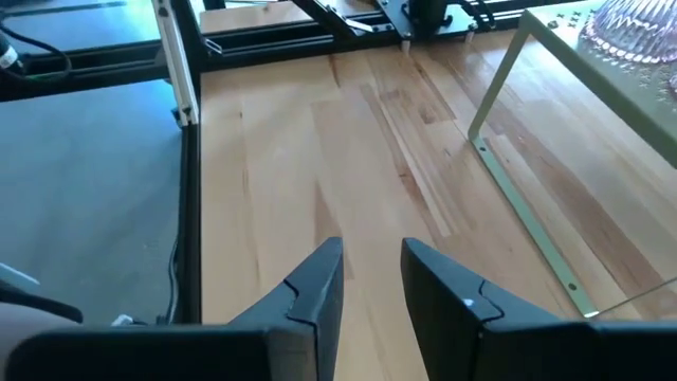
depth order the surface at <178, 52> vs the surface at <24, 48> - farther = surface at <24, 48>
depth order the surface at <330, 273> vs the surface at <187, 86> - farther = surface at <187, 86>
depth order the surface at <41, 131> vs the surface at <658, 212> - farther = surface at <41, 131>
sensor-to-surface at <535, 106> distance (centimeters) = 45
